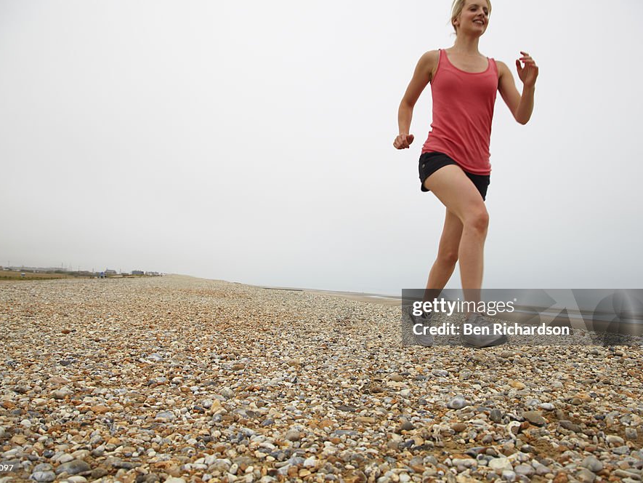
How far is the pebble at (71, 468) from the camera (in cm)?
209.6
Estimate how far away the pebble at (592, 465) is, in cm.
204.5
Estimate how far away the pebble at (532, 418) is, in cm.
255.7
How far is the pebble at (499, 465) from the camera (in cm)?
206.6
